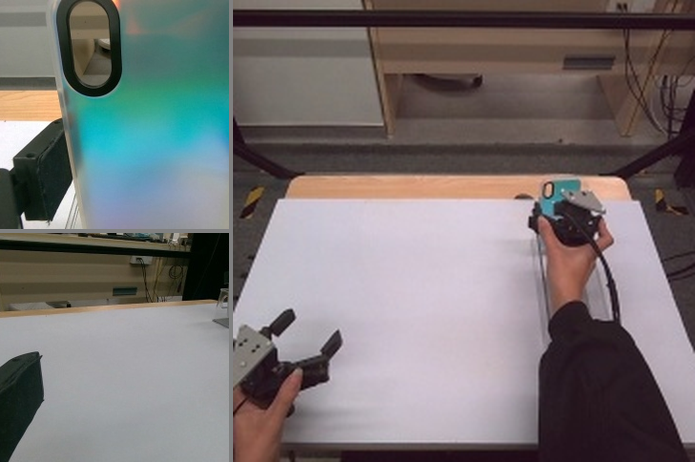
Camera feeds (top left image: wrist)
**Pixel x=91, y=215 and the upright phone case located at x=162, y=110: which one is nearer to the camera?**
The upright phone case located at x=162, y=110 is nearer the lens.

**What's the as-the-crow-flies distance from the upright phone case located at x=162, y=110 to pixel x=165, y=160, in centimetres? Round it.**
~2 centimetres

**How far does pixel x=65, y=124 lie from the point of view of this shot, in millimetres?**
It's roughly 72 millimetres from the lens.

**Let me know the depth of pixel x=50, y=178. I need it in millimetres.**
Its depth is about 73 millimetres.

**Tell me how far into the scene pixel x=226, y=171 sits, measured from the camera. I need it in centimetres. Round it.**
About 7 centimetres.

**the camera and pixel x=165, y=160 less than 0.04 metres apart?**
No

